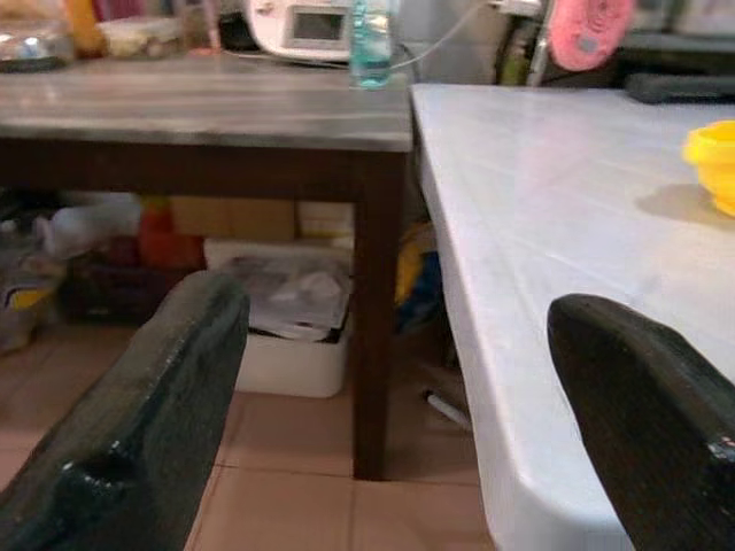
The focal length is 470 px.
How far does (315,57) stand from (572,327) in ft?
2.762

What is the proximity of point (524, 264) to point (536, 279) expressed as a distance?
1.7 centimetres

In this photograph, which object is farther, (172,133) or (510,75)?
(510,75)

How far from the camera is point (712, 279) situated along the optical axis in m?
0.281

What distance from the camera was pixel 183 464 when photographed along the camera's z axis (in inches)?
2.70

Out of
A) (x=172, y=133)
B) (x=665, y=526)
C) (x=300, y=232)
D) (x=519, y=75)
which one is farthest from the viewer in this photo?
(x=300, y=232)

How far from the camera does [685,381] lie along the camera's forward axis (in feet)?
0.219

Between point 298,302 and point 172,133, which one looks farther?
point 298,302

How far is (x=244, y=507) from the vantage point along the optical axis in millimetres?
876

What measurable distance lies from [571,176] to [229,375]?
0.410 m

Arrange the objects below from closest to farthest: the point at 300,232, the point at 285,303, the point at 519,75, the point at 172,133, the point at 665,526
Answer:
the point at 665,526 < the point at 172,133 < the point at 519,75 < the point at 285,303 < the point at 300,232

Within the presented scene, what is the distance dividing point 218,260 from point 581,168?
2.881ft

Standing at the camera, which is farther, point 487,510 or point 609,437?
point 487,510

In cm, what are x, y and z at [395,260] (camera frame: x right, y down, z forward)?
(3.3, -1.7, 61.9)

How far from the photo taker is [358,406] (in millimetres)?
795

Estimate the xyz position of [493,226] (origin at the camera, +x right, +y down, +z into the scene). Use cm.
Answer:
(8.7, -3.3, 33.2)

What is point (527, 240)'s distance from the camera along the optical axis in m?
0.316

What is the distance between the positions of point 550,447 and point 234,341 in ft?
0.432

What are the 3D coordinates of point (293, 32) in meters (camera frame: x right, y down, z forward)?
(-0.138, -0.428, 0.832)

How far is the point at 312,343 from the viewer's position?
95.1 cm

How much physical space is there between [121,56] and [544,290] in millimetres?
919

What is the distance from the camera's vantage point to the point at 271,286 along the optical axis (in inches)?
40.06

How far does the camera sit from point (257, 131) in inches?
20.24
